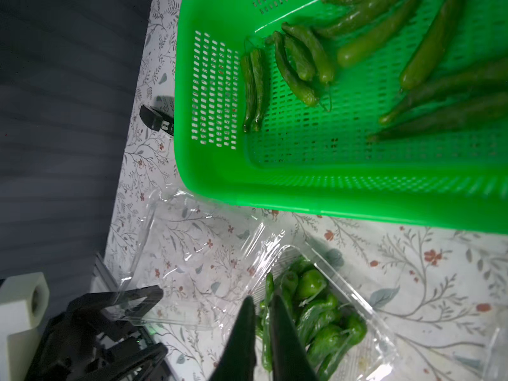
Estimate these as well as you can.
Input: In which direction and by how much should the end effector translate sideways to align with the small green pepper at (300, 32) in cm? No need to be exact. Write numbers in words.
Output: Right by four centimetres
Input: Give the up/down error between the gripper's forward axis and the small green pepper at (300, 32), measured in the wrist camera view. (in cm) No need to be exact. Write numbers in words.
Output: Up by thirteen centimetres
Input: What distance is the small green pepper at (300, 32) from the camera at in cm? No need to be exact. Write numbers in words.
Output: Twenty-four centimetres
